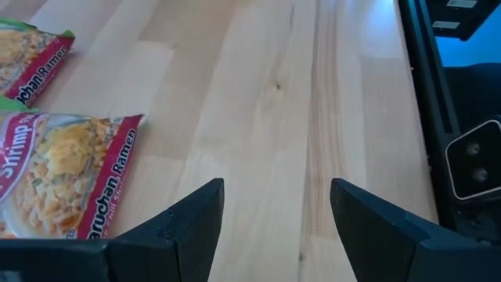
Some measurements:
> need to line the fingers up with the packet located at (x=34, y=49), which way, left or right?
left
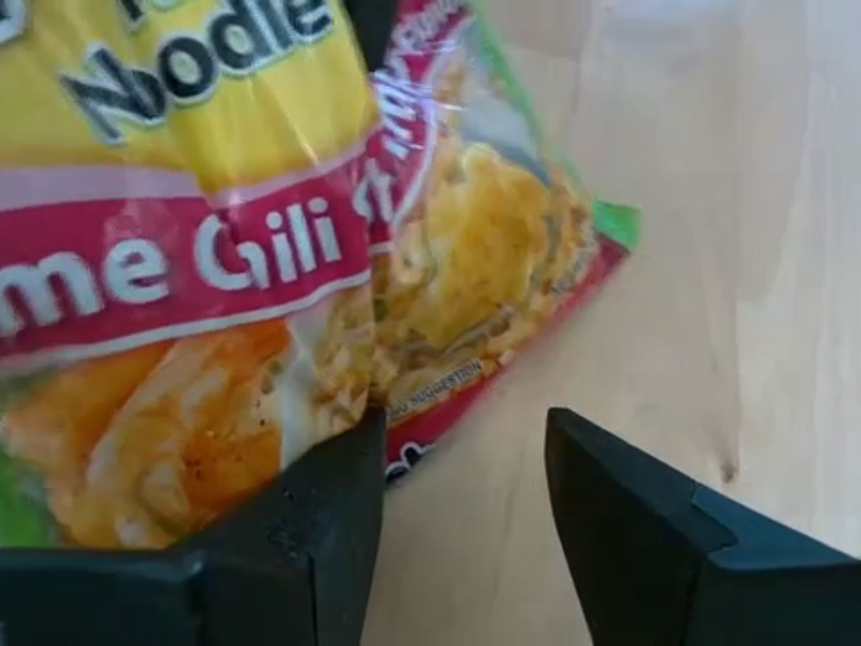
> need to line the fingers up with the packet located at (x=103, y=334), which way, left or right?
left
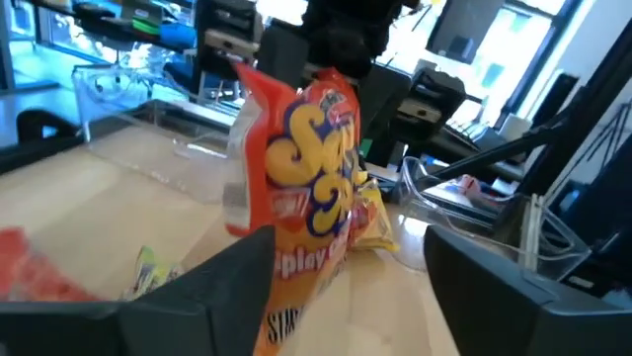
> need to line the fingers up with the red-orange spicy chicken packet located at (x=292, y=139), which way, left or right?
left
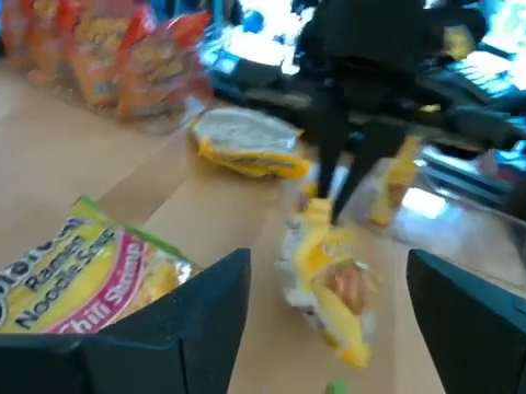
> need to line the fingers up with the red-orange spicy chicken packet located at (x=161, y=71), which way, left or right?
left
